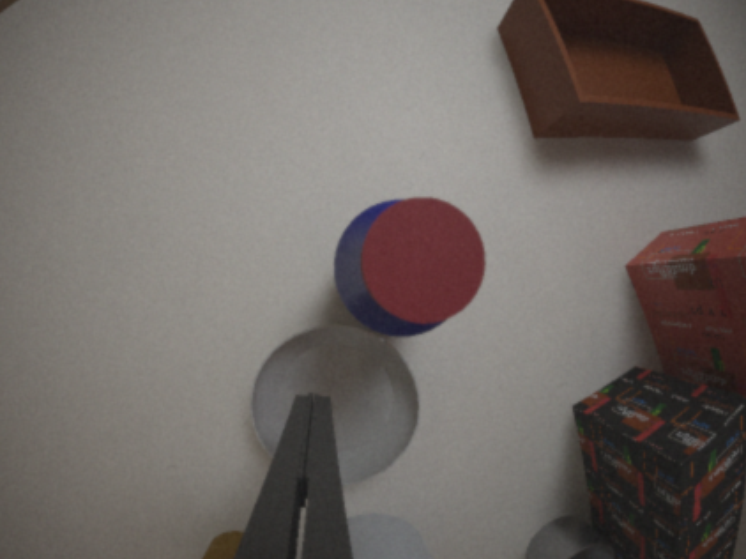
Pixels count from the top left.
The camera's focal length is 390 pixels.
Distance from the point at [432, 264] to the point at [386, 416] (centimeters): 13.6
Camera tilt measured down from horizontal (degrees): 86
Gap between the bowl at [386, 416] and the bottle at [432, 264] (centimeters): 0.6
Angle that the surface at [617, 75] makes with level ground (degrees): 0
